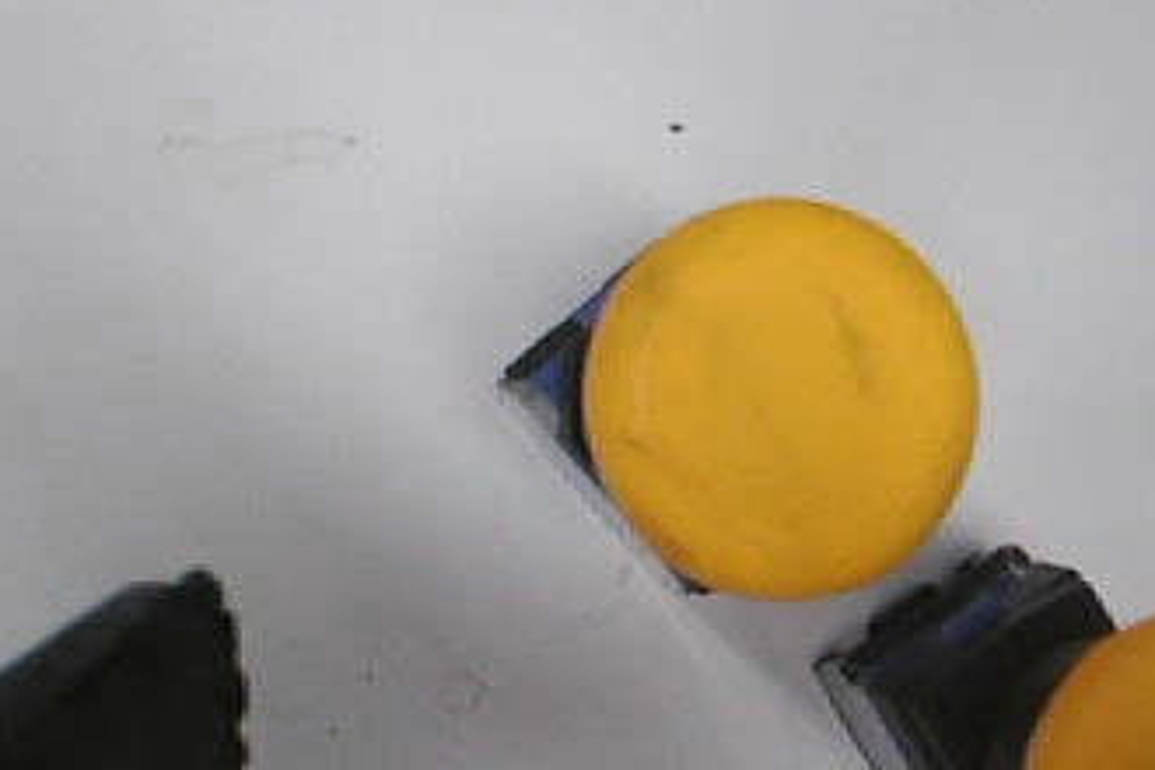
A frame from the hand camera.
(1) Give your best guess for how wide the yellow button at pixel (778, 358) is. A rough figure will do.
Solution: About 4 centimetres, judging by the image.
